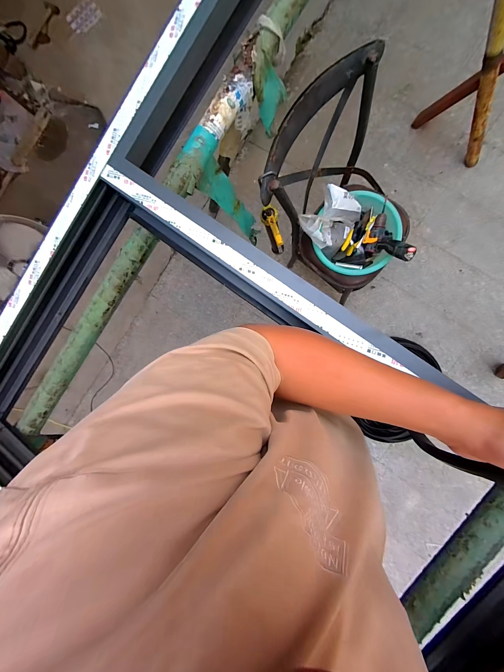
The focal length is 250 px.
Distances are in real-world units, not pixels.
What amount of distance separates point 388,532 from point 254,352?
1807 millimetres

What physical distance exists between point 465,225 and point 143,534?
1907mm

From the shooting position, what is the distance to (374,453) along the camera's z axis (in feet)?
4.745

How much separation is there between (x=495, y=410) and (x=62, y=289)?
690 millimetres

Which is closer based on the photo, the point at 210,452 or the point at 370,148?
the point at 210,452

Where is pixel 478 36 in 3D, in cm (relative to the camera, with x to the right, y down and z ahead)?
(122.9, -162.8, 133.9)

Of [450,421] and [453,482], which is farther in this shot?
[453,482]

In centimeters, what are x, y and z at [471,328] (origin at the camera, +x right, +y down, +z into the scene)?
(121.1, -3.9, 136.3)

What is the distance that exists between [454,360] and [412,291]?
1.480ft

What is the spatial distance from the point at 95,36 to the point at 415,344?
107.22 inches

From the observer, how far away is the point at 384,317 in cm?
143.1

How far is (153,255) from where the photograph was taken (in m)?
1.628

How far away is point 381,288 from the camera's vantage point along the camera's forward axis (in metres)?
1.432

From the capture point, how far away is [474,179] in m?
1.364

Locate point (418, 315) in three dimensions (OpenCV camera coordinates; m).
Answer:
(0.942, -0.117, 1.395)

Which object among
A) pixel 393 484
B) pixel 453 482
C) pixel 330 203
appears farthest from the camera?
pixel 393 484

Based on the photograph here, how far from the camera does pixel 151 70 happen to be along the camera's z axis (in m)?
0.413

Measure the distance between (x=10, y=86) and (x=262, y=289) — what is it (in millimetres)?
2632

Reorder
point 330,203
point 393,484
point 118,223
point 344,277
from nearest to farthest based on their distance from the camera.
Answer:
point 118,223 → point 330,203 → point 344,277 → point 393,484

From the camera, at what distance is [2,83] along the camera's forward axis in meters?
1.617

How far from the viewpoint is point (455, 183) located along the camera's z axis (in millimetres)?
1382

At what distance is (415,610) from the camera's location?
429 millimetres
